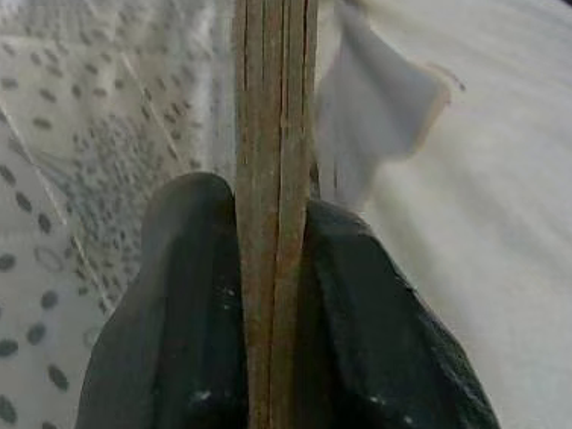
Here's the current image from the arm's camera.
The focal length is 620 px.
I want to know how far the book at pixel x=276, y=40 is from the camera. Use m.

0.07 metres

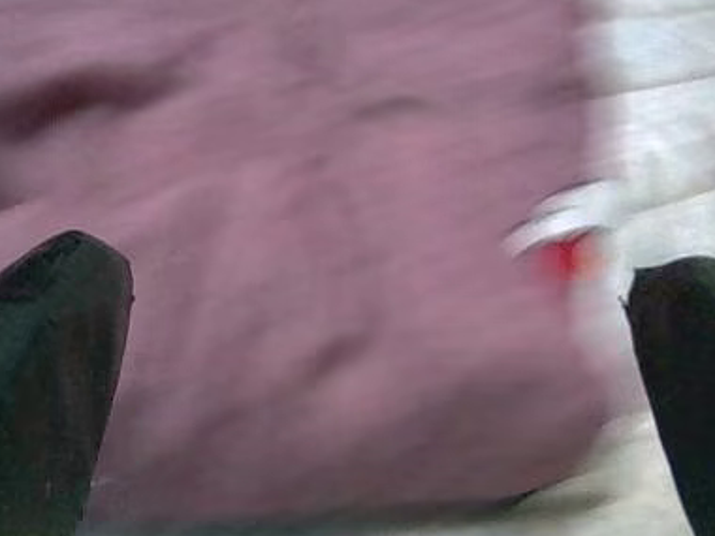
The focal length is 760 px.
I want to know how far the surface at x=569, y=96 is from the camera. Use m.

0.38 metres

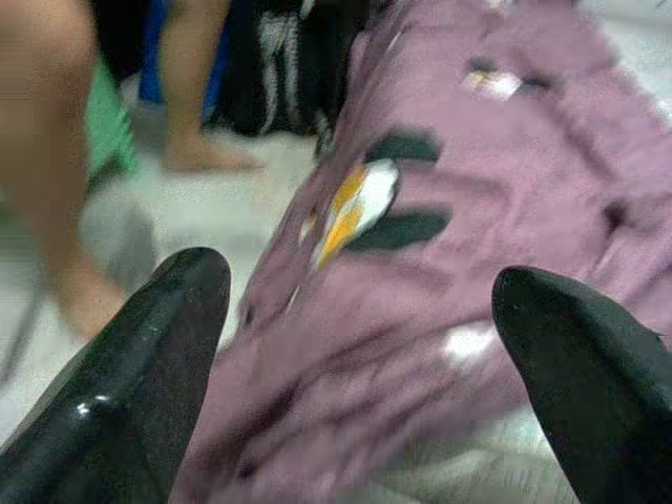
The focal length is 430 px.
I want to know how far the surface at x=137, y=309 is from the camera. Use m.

0.07 metres

